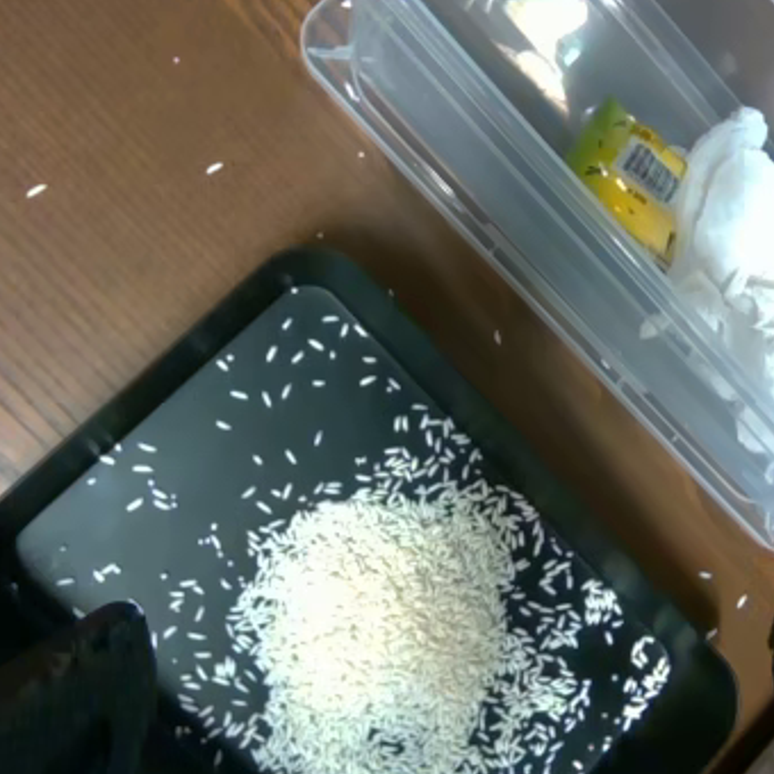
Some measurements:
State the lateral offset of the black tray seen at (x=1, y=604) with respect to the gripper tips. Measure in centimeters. left 17
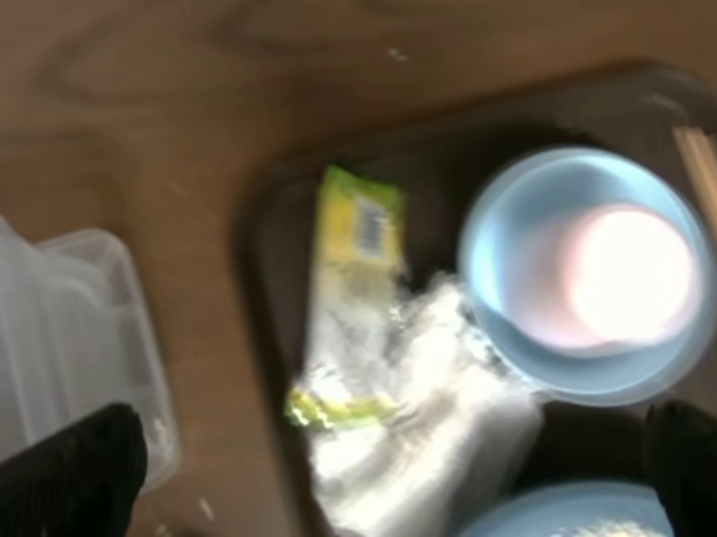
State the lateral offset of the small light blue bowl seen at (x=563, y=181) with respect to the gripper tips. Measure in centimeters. right 9
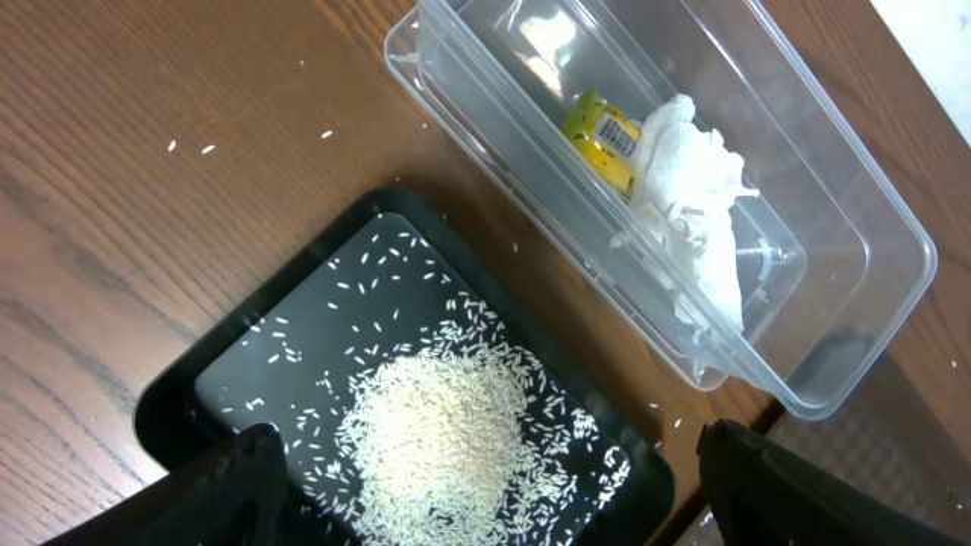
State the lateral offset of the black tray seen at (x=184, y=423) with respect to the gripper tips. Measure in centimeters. left 17
